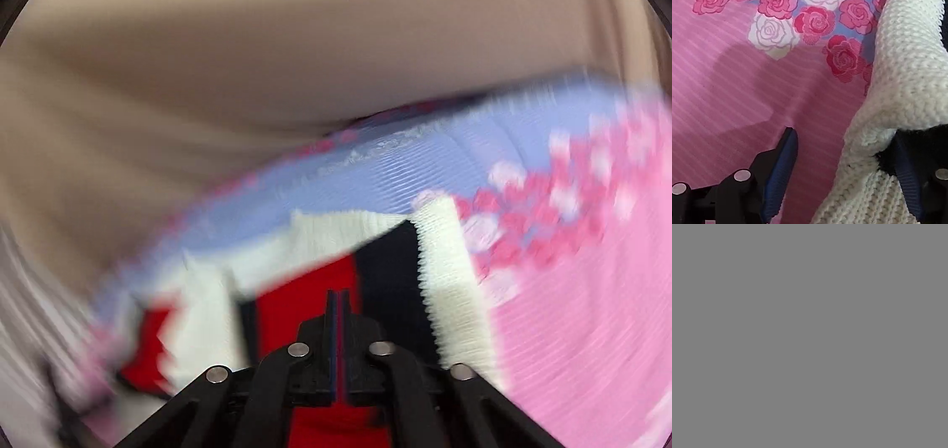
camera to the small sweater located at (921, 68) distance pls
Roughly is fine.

roughly 9cm

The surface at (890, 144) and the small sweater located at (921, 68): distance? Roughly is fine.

roughly 4cm

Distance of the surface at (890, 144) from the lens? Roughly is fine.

roughly 11cm

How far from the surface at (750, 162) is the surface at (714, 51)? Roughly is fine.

roughly 8cm

